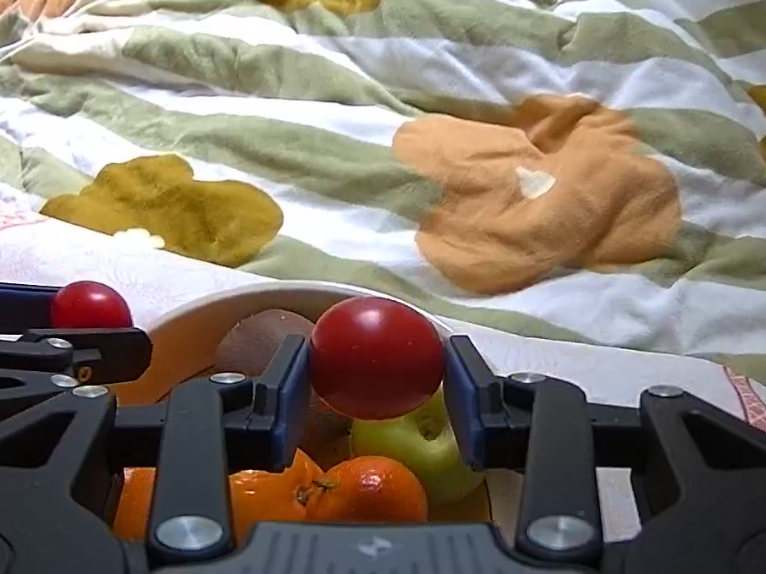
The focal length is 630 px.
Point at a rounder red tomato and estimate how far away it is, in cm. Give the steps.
Location: (377, 357)
Endpoints: (377, 297), (377, 420)
Size in the image = 420 - 297 = 123 px
True size ~ 2.8 cm
Depth = focal length * true size / size in the image = 630 * 2.8 / 123 = 14.3 cm
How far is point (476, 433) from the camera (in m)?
0.10
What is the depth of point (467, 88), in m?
0.68
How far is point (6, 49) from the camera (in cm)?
89.9
